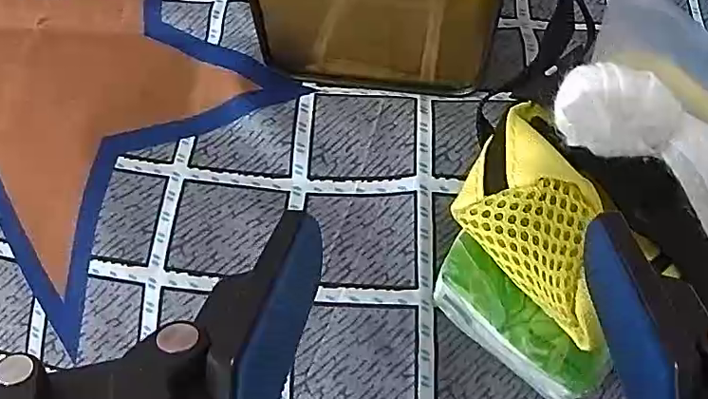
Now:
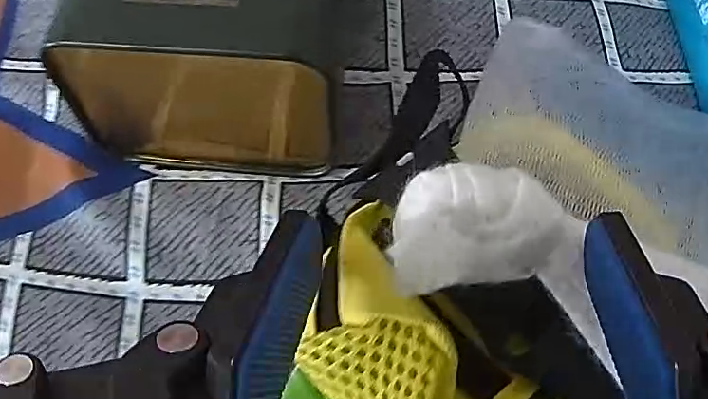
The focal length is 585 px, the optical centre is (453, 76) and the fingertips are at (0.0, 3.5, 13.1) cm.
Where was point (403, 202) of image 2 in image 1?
[562, 88]
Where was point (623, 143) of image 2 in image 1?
out of view
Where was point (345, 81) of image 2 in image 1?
[497, 16]
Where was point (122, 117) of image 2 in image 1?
[291, 39]
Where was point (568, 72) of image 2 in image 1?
[667, 25]
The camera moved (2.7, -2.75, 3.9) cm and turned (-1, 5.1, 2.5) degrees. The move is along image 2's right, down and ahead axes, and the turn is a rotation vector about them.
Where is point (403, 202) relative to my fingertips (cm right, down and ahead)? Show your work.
In image 1: (562, 88)
Lens distortion: small
Corrected for the turn = (562, 88) rotated by (1, -5.1, -2.5) degrees = (509, 74)
Disparity in y = 74 − 202 = -128 px
Pixels from centre = 74 − 76 = -2 px
Depth = (focal length × move down − pixels from centre × move ahead) / disparity = (585 × (-2.75) − (-2) × 3.9) / (-128) = (-1608.75 − (-7.8)) / (-128) = -1600.95 / (-128) = 12.5 cm
Right of the camera = (x − centre x) × depth / focal length = (403 − 453) × 12.5 / 585 = -1.1 cm
Down from the camera = (y − centre y) × depth / focal length = (202 − 76) × 12.5 / 585 = 2.7 cm
Offset = (right, down, depth) − fingertips = (-1.1, 2.7, 12.5) − (0.0, 3.5, 13.1) = (-1.1, -0.8, -0.6) cm
Between the fingers? yes
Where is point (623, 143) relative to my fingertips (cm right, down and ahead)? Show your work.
In image 1: out of view, so can't triangulate
Estimated depth ≈ 17.5 cm
Right of the camera ≈ 5.3 cm
Down from the camera ≈ 2.1 cm
Offset = (right, down, depth) − fingertips = (5.3, 2.1, 17.5) − (0.0, 3.5, 13.1) = (5.3, -1.4, 4.4) cm
Between the fingers? no
